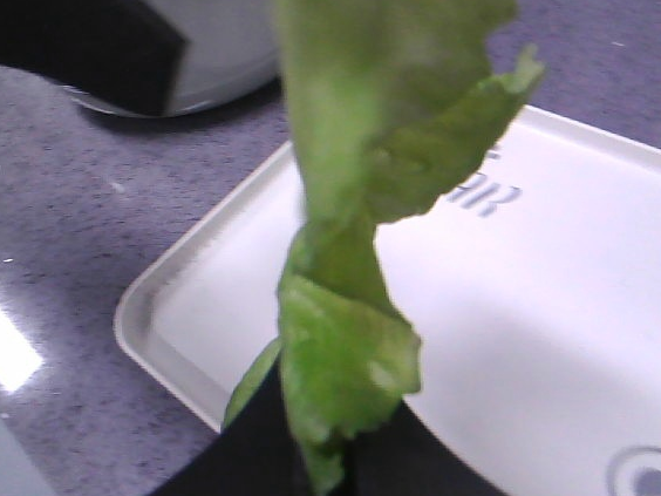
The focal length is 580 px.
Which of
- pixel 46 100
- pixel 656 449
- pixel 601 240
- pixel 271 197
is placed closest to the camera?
pixel 656 449

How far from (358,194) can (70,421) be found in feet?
0.915

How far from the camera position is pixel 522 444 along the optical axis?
0.837 feet

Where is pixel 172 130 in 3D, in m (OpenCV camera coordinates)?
(-0.117, -0.087, 0.429)

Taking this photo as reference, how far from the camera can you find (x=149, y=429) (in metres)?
0.293

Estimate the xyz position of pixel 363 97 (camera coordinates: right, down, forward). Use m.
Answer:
(0.004, -0.020, 0.077)

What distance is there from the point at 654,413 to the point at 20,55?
0.884 ft

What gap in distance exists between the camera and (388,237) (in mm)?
331

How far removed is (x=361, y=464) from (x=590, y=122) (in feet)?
1.150

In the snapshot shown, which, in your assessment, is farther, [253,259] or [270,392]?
[253,259]

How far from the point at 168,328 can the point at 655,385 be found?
0.786 ft

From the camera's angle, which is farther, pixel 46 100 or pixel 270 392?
pixel 46 100

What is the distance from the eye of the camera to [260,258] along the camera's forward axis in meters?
0.337

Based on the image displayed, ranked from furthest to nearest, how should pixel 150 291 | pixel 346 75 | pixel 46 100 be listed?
pixel 46 100
pixel 150 291
pixel 346 75

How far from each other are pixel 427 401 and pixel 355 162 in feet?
0.703

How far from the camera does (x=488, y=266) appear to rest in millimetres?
310

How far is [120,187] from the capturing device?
401mm

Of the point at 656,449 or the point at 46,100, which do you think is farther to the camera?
the point at 46,100

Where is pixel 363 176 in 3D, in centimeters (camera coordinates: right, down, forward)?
(0.5, -1.0, 8.1)

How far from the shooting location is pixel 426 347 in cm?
27.7

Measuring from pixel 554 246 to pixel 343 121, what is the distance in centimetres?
26.2

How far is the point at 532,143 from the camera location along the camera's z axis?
356 mm

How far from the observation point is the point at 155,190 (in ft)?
1.291
